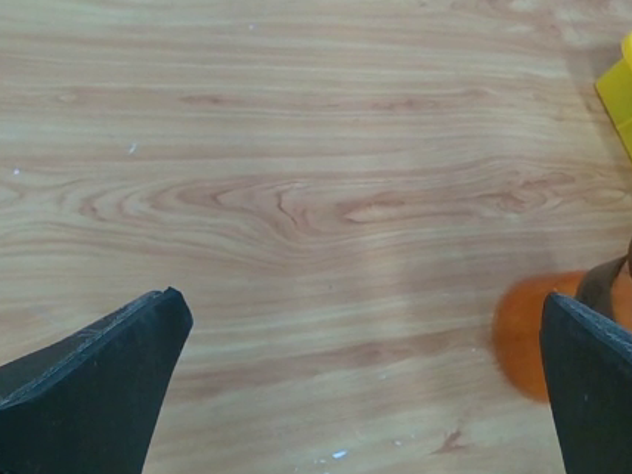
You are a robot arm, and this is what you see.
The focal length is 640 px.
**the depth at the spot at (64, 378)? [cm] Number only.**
9.6

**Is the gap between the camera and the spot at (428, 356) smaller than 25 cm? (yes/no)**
No.

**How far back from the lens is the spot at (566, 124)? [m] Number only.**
0.517

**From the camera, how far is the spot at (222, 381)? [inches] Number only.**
14.4

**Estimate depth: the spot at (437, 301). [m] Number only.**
0.426

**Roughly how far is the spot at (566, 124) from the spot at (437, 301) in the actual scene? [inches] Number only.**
8.2

